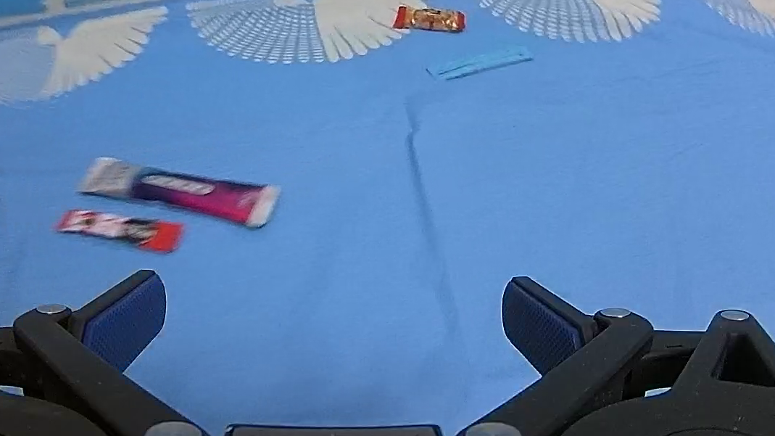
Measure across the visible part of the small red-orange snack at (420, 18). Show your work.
Physical size ≈ 7.4 cm
Edges: (394, 17), (465, 22)
Apparent size = √((465 − 394)² + (22 − 17)²) = 71 px
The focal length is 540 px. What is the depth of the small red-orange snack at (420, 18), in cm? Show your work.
Depth = focal length × physical size ÷ apparent size = 540 × 7.4 ÷ 71 = 56.3 cm
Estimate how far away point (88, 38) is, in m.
0.573
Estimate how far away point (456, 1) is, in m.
0.576
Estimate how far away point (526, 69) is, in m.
0.480
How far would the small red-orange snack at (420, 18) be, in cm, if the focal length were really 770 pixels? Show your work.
Depth = focal length × physical size ÷ apparent size = 770 × 7.4 ÷ 71 = 80.3 cm
